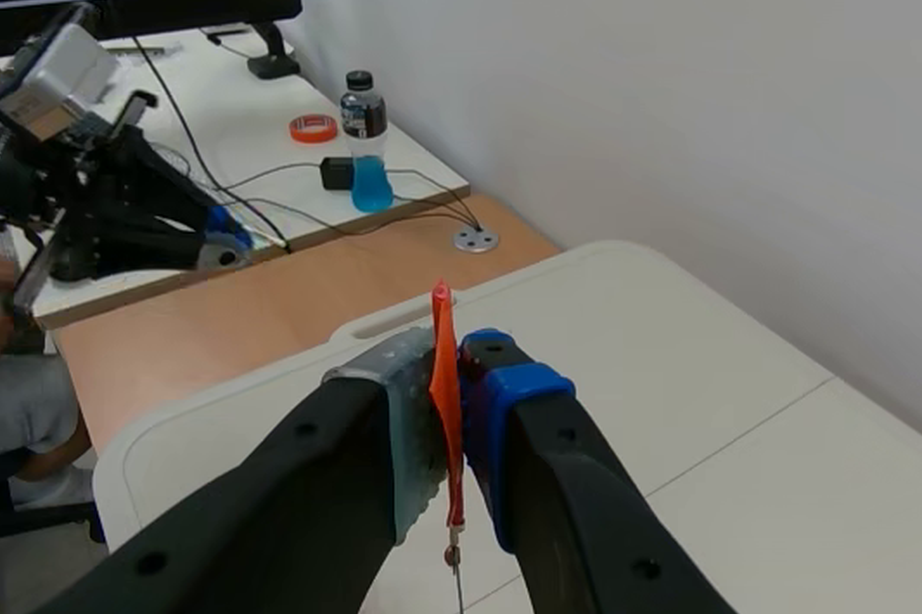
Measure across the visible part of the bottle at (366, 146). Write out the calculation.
True size ≈ 22.4 cm
Edges: (360, 71), (372, 212)
Size in pixels = √((372 - 360)² + (212 - 71)²) = 142 px
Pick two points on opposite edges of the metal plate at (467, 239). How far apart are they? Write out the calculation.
True size ≈ 7.2 cm
Edges: (454, 239), (499, 239)
Size in pixels = 499 - 454 = 45 px
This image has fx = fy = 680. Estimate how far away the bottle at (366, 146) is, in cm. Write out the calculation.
Distance = focal length · true size / size in pixels = 680 · 22.4 / 142 = 107.3 cm
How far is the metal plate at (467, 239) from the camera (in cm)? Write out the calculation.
Distance = focal length · true size / size in pixels = 680 · 7.2 / 45 = 108.8 cm
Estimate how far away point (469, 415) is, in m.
0.117
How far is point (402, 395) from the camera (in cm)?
10.8
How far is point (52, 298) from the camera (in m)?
0.922
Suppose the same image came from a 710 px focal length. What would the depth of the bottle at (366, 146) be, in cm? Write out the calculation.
Distance = focal length · true size / size in pixels = 710 · 22.4 / 142 = 112.0 cm
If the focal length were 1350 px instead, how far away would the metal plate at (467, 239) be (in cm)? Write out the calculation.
Distance = focal length · true size / size in pixels = 1350 · 7.2 / 45 = 216.0 cm
